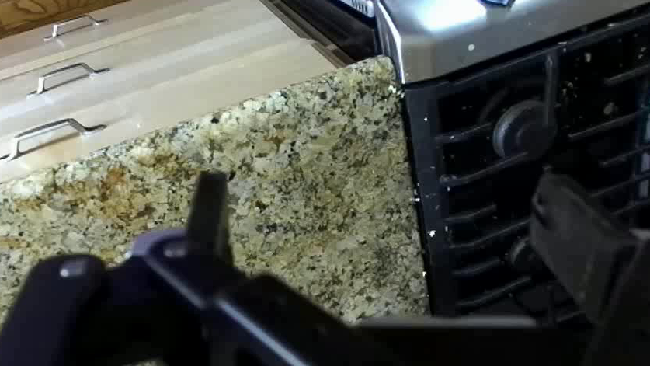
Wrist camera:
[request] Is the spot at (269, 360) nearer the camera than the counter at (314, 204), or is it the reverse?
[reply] the spot at (269, 360)
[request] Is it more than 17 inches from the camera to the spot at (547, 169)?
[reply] yes
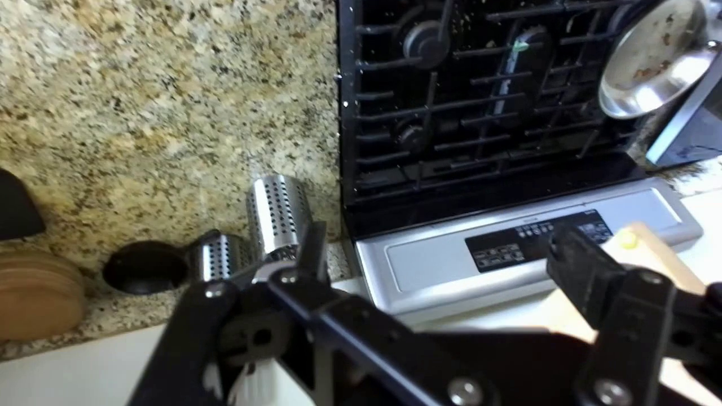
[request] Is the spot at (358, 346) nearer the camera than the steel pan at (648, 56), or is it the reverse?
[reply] the spot at (358, 346)
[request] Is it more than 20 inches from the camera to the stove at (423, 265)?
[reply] yes
